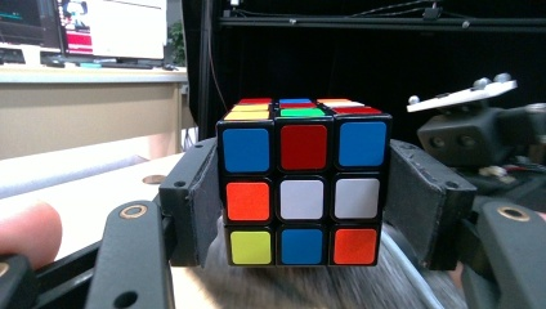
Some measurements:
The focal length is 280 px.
Input: The cube at (x=300, y=184) vs the screen at (x=110, y=30): is the first one nearer the camera? Return a boolean.
Output: true
Input: I'm wondering how far the cube at (x=300, y=184) is from the spot at (x=178, y=89). I need it in centimetres. Just the number.
Output: 196.2
Input: Work out how far the spot at (x=417, y=224) is from the camera's viewpoint. I need it in centimetres. Just the number.
Output: 7.9
Input: The spot at (x=155, y=104): less than 120 cm from camera? Return a boolean.
Output: false
Input: Camera distance of the spot at (x=83, y=231), in centimetres? Just the number.
Output: 36.0
Input: Taking depth into account, what's the distance between the screen at (x=110, y=30) and the spot at (x=251, y=147), in centimetres? Just the number.
Output: 217.2
